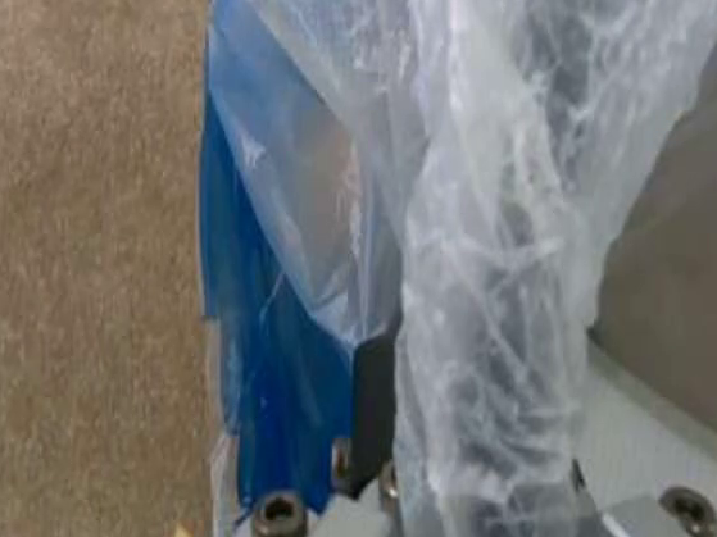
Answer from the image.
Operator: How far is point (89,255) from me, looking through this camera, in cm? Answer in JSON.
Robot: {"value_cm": 38.7}
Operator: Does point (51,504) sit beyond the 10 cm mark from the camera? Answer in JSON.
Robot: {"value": true}
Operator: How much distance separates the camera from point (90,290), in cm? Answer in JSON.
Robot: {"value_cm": 38.2}
